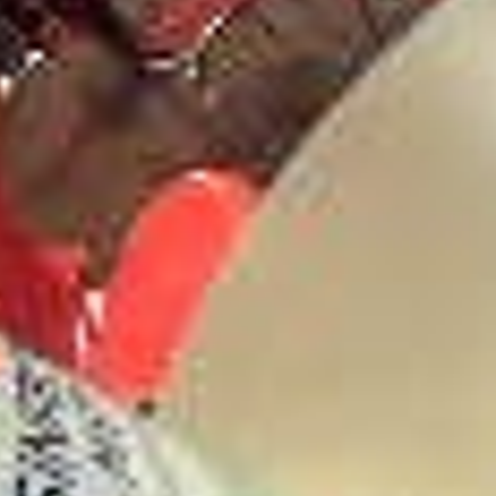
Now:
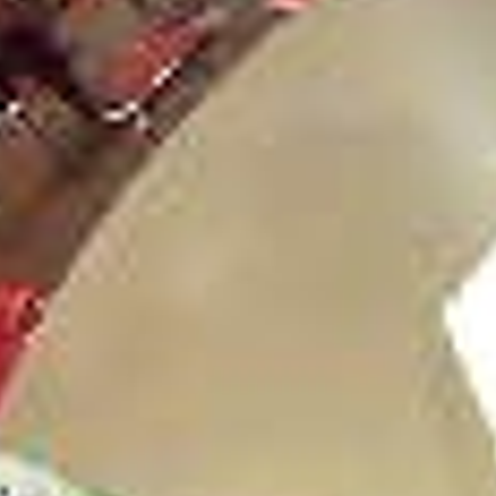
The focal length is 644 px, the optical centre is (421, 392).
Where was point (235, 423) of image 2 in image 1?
out of view
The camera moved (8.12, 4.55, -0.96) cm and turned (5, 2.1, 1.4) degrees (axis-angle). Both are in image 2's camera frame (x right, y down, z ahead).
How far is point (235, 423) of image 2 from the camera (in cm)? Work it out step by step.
In image 1: out of view, so can't triangulate
Depth by eye: about 22.8 cm
